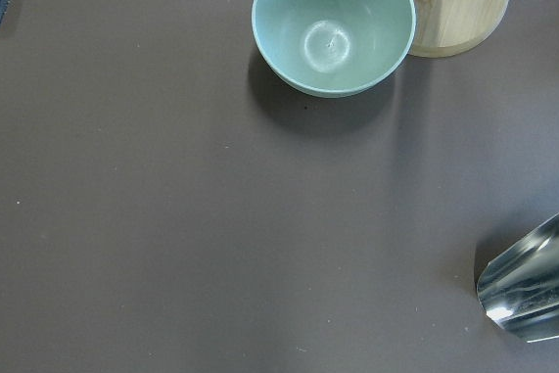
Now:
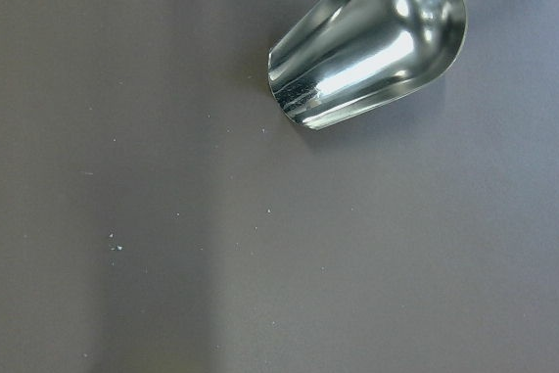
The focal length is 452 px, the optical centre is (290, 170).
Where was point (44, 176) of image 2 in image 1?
[262, 346]
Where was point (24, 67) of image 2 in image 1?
[259, 244]
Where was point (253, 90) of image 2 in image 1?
[456, 292]
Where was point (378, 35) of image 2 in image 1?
out of view
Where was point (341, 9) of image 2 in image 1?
[549, 239]
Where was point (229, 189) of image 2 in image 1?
out of view
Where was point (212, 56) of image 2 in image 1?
[423, 256]
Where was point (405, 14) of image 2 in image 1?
out of view
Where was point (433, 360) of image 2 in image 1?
out of view
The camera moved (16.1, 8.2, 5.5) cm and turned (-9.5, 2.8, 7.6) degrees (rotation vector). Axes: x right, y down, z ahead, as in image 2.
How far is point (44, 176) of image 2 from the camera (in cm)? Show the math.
Same point in image 1: (262, 346)
Lens distortion: small
Without the rotation = (262, 346) rotated by (9.5, -2.8, -7.6) degrees = (259, 268)
Disparity in x = 259 - 44 = 215 px
Pixels from centre = 259 - 290 = -31 px
Depth = (focal length * move right - pixels from centre * move ahead) / disparity = (452 * 16.1 - (-31) * 5.5) / 215 = (7277.2 - (-170.5)) / 215 = 7447.7 / 215 = 34.6 cm
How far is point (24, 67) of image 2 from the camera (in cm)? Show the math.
Same point in image 1: (259, 244)
Lens distortion: small
Without the rotation = (259, 244) rotated by (9.5, -2.8, -7.6) degrees = (242, 174)
Disparity in x = 242 - 24 = 218 px
Pixels from centre = 242 - 290 = -48 px
Depth = (focal length * move right - pixels from centre * move ahead) / disparity = (452 * 16.1 - (-48) * 5.5) / 218 = (7277.2 - (-264)) / 218 = 7541.2 / 218 = 34.6 cm
